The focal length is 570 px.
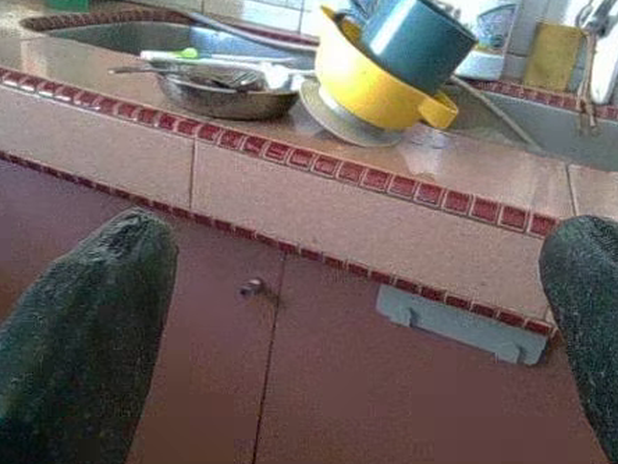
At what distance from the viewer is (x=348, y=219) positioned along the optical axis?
402 mm

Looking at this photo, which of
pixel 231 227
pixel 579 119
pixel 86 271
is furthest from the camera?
pixel 579 119

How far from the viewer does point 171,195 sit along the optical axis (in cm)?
45.4

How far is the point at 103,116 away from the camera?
1.463ft

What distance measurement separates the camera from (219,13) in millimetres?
958

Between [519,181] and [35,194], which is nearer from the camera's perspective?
[519,181]

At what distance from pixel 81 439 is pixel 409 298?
419 mm

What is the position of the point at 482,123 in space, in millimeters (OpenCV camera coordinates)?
(241, -151, 769)

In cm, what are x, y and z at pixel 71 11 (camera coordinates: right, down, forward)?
(-33.4, -31.0, 78.5)

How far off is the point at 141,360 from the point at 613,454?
6.8 cm

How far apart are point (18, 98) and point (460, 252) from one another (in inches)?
14.92

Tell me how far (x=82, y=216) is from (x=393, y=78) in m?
0.35

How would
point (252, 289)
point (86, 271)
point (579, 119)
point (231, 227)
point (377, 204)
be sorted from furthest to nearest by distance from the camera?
point (579, 119)
point (252, 289)
point (231, 227)
point (377, 204)
point (86, 271)

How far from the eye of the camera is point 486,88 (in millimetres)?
772

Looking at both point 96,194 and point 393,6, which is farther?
point 96,194

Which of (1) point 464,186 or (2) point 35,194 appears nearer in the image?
(1) point 464,186

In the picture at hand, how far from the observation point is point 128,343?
7.9 cm

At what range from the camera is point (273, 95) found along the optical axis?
0.44 metres

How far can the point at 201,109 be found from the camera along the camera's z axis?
44.4cm

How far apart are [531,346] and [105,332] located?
43.3 cm

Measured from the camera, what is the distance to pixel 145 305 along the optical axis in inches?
3.35

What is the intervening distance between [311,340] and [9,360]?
1.575 ft

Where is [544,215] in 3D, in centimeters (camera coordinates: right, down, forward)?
(15.5, -1.1, 36.4)
